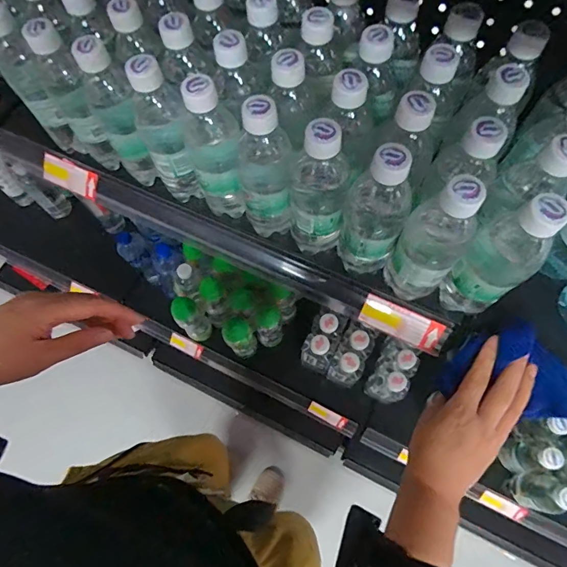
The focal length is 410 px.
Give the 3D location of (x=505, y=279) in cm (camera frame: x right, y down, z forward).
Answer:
(20.2, -0.4, 37.1)

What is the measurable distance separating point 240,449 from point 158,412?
320 mm

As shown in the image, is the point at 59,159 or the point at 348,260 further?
the point at 59,159

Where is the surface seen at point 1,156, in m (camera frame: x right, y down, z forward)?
(-0.763, -0.344, 1.103)

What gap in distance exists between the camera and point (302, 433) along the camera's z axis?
1.315 m

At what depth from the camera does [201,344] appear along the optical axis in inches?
42.20

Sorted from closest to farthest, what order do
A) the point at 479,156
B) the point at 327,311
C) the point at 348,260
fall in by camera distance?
the point at 479,156 → the point at 348,260 → the point at 327,311

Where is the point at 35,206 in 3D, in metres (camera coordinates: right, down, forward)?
(-0.802, -0.249, 1.316)

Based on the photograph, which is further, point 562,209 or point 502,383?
point 502,383

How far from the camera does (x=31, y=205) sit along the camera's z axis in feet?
4.272

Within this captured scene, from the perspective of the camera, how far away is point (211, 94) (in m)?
0.360

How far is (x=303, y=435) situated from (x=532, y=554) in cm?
72.1

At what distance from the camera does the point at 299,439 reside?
1322 millimetres

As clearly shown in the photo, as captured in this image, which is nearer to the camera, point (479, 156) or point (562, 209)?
point (562, 209)

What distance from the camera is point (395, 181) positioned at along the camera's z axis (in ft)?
1.088

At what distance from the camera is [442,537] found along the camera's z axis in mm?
383

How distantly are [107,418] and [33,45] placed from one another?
4.289 ft

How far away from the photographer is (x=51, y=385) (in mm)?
1397

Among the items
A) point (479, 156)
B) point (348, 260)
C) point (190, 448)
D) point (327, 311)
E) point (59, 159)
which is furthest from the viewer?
point (327, 311)

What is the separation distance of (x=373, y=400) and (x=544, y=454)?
13.60 inches

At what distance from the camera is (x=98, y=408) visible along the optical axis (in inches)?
56.31

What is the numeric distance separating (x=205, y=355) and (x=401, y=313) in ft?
2.319

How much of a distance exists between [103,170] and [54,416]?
3.798 feet
